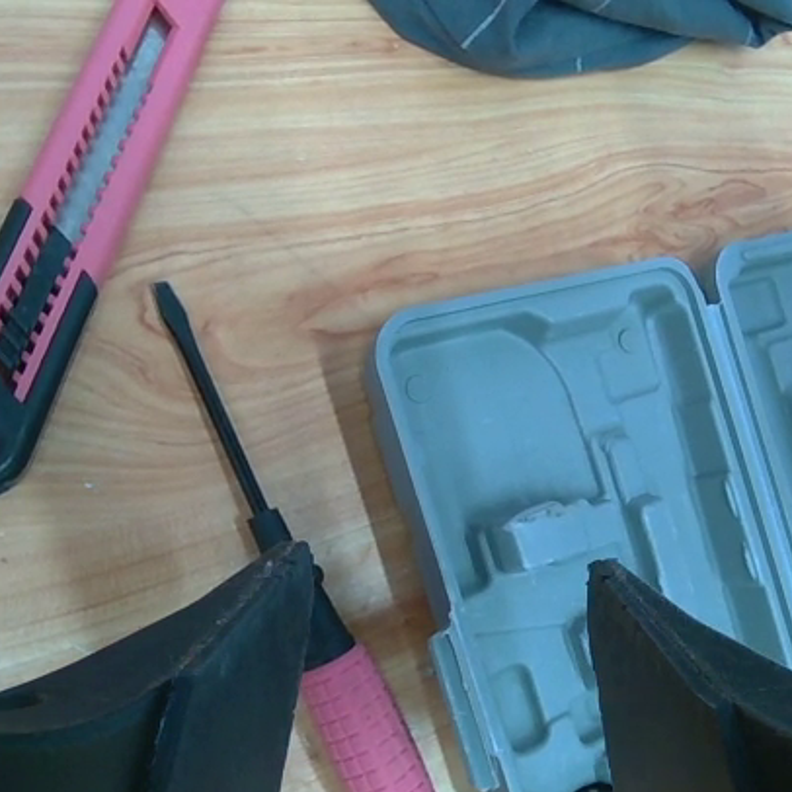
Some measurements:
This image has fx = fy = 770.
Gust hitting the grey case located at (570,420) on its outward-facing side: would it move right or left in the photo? left
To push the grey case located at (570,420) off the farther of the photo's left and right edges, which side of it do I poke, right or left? right
